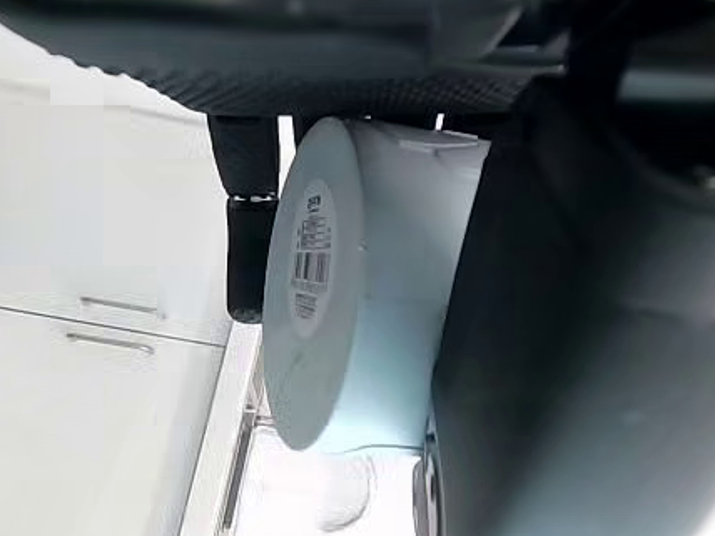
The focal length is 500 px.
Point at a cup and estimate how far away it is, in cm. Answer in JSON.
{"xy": [361, 288], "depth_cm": 7.0}
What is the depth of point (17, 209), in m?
0.836
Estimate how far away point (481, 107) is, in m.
0.095
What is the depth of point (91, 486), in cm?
72.7
